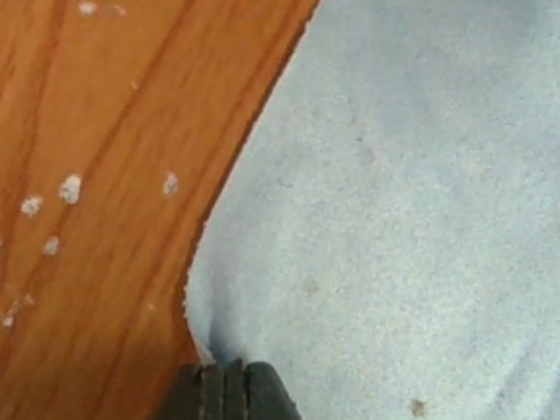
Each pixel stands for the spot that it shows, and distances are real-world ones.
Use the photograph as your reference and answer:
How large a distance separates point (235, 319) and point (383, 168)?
28mm

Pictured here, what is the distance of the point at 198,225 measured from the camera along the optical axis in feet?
0.330

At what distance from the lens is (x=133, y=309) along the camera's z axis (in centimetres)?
10.0

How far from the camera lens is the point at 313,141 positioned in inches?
4.04

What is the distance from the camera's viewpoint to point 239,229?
10.1cm

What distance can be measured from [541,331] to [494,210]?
0.67 inches

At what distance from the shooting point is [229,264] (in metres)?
0.101

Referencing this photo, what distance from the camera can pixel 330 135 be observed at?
10.3 cm

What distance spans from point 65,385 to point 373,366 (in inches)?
1.57

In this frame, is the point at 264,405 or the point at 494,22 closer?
the point at 264,405

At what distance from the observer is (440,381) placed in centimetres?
10.5

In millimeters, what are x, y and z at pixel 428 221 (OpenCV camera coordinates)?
(20, 1, 105)

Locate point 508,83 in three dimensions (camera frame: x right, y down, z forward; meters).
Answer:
(0.031, -0.017, 0.106)

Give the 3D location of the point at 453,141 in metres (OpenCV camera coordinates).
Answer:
(0.023, -0.009, 0.105)

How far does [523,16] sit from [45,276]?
74 millimetres

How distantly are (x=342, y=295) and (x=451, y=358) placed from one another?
0.054 feet

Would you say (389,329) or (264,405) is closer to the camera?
(264,405)

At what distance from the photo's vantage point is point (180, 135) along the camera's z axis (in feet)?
0.329

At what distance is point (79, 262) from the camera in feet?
0.324

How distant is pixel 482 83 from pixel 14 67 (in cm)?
6.3
